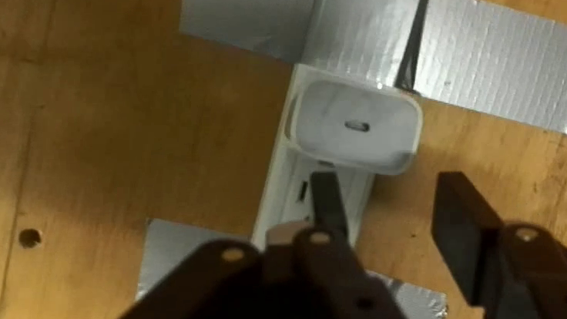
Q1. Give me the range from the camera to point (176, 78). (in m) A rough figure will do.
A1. 0.26 m

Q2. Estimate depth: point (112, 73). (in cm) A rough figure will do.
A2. 26 cm

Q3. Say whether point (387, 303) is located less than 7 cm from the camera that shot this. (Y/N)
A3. N

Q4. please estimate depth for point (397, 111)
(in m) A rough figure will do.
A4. 0.21 m

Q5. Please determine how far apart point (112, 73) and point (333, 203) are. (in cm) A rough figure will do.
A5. 15 cm

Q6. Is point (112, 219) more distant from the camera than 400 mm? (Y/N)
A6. N

